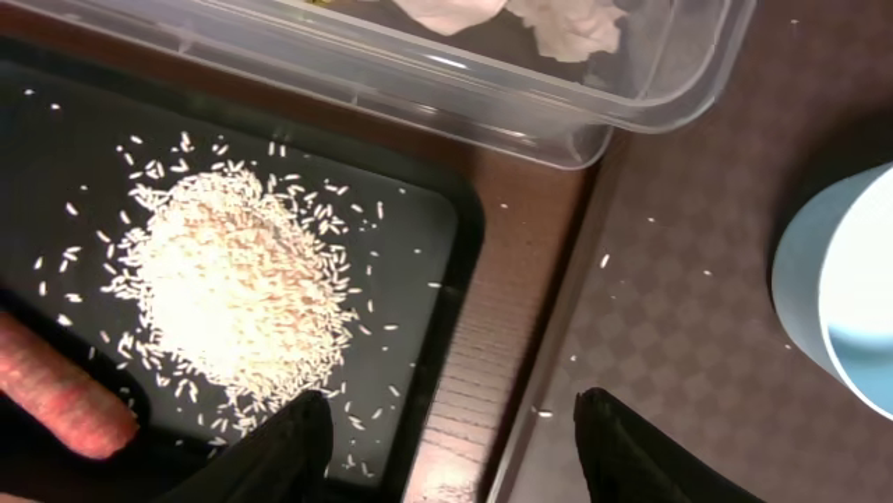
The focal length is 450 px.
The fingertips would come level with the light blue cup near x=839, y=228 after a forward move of 4.0 inches.
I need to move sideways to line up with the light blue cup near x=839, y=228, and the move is 6.4 inches to the right.
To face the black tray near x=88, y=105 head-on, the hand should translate 6.9 inches to the left and 1.6 inches up.
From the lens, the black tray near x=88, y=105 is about 8.6 inches away.
